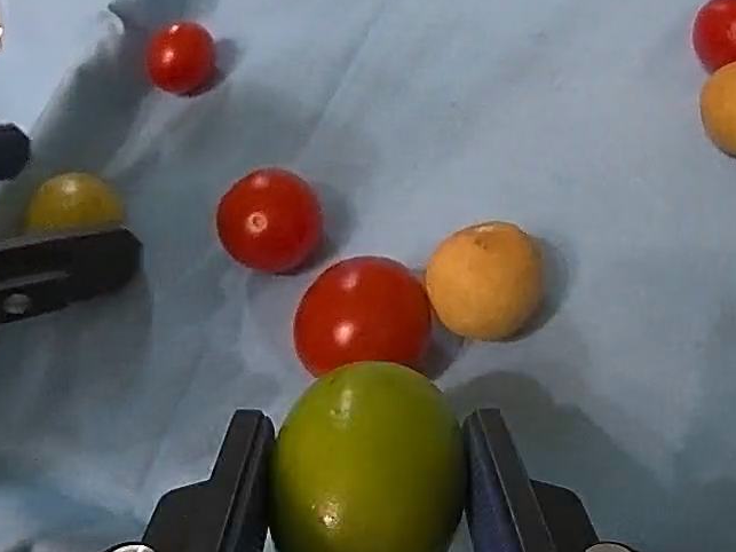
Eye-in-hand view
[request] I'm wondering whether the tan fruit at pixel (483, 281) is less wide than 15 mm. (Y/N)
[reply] N
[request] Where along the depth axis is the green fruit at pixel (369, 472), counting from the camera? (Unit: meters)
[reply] 0.098 m
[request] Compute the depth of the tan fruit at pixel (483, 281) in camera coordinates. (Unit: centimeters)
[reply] 14.8 cm
